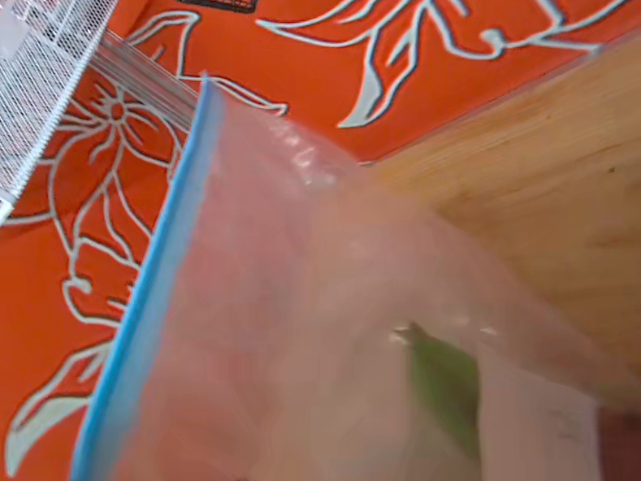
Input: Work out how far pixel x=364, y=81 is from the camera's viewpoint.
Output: Roughly 647 millimeters
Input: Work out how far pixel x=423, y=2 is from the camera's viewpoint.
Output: Roughly 564 millimeters
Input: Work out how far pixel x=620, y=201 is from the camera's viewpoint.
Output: Roughly 468 millimeters
